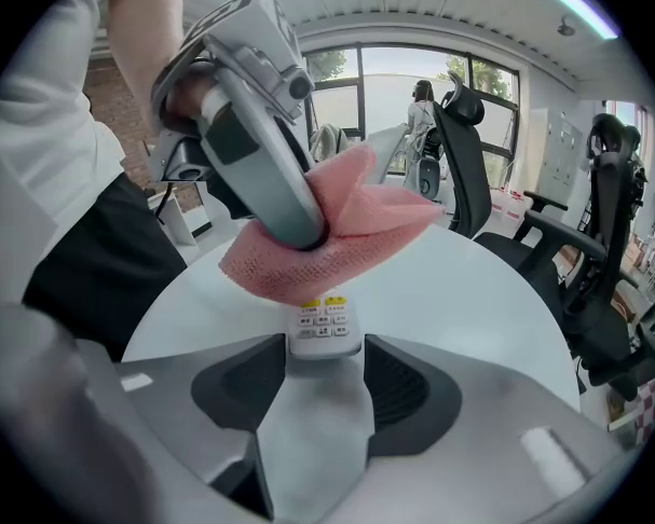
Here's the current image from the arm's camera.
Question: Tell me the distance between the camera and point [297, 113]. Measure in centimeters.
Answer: approximately 12.3 centimeters

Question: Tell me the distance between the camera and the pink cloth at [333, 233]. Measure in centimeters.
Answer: approximately 9.3 centimeters

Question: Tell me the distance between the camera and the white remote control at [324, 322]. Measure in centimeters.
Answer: approximately 8.4 centimeters

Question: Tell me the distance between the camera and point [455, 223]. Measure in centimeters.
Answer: approximately 54.7 centimeters

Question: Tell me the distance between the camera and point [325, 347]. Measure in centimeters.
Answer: approximately 7.4 centimeters

